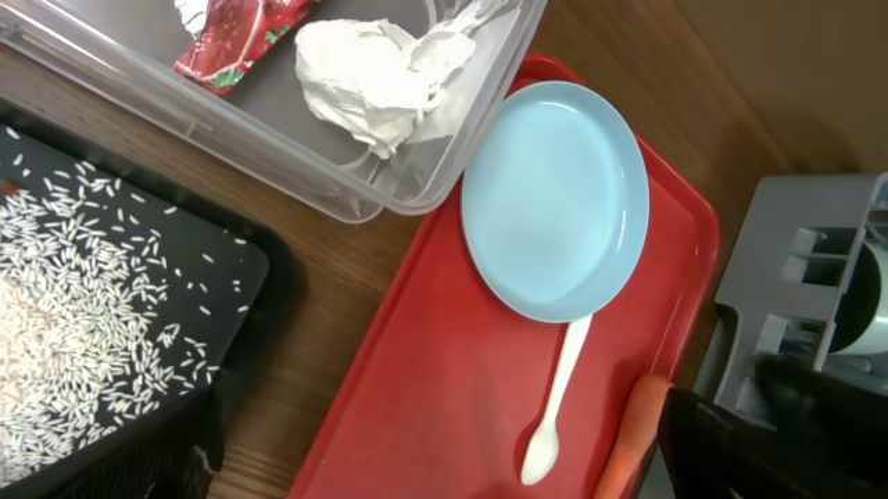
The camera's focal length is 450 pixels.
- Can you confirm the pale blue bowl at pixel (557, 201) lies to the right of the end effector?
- yep
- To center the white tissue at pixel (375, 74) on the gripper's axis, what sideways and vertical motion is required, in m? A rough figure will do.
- 0.04 m to the left / 0.05 m up
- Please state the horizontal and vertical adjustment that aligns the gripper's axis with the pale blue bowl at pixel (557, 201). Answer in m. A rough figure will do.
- 0.09 m to the right / 0.05 m down
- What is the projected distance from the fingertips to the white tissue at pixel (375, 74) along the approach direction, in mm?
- 191 mm
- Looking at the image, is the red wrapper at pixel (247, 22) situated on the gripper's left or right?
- left
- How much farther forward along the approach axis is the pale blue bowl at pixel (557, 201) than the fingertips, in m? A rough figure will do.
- 0.27 m
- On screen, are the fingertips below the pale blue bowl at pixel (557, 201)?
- yep
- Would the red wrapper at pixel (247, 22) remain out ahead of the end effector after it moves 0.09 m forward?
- yep
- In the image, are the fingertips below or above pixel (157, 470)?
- above
